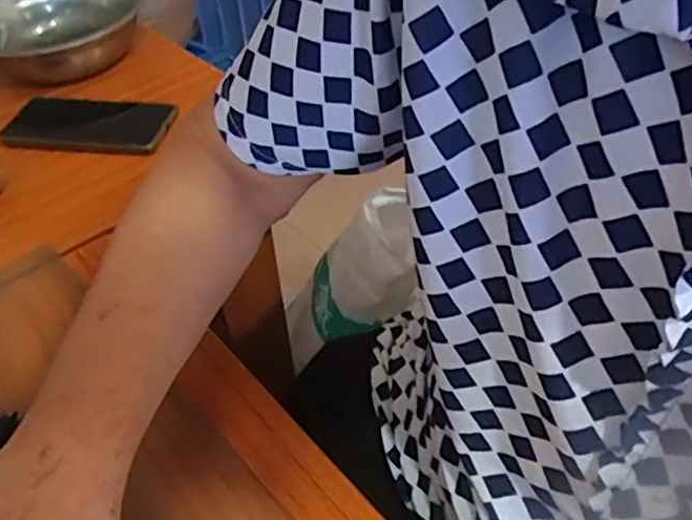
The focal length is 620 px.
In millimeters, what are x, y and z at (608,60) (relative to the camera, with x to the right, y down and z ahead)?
(86, -66, 216)

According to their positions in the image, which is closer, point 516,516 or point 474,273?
point 474,273

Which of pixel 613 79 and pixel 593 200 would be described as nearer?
pixel 613 79

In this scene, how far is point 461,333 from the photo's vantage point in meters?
0.309

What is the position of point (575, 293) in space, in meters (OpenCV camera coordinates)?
(0.093, 0.014, 0.265)

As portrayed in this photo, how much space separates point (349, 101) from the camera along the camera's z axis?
291 mm

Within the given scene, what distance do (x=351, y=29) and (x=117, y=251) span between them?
6.12 inches

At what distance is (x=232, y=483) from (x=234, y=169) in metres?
0.172

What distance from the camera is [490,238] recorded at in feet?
0.919

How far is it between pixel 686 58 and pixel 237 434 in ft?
0.908

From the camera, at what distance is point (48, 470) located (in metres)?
0.227

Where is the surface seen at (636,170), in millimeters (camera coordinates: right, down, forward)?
(99, -31, 225)

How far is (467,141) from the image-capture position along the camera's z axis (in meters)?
0.262

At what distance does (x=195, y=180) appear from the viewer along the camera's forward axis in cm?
33.2

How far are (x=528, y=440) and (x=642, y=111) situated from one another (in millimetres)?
172

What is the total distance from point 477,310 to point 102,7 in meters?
0.679

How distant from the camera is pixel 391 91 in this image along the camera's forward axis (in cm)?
28.4

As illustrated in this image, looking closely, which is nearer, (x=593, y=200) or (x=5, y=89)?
(x=593, y=200)

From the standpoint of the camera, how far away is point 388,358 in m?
0.480

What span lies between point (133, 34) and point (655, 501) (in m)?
0.673

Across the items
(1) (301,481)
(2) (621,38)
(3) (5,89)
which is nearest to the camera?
(2) (621,38)

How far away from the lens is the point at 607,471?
28.2 centimetres

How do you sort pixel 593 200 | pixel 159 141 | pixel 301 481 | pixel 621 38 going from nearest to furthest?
pixel 621 38 → pixel 593 200 → pixel 301 481 → pixel 159 141
